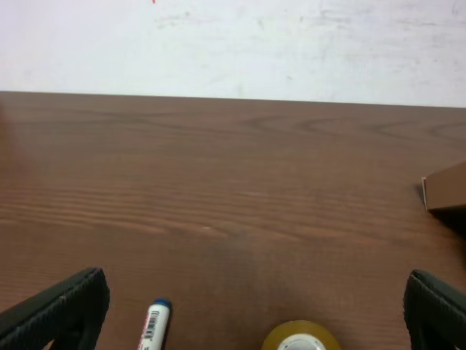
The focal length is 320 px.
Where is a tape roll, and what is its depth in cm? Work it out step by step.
Location: (301, 334)
Edge pixels: (268, 334), (332, 334)
Span in the image = 332 - 268 = 64 px
True span: about 4.4 cm
Distance from the camera = focal length * true span / span in the image = 320 * 4.4 / 64 = 22.0 cm
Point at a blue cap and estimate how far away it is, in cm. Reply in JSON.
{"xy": [158, 301], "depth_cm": 23.9}
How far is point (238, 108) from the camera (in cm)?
55.9
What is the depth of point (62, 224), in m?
0.326
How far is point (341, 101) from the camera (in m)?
0.554
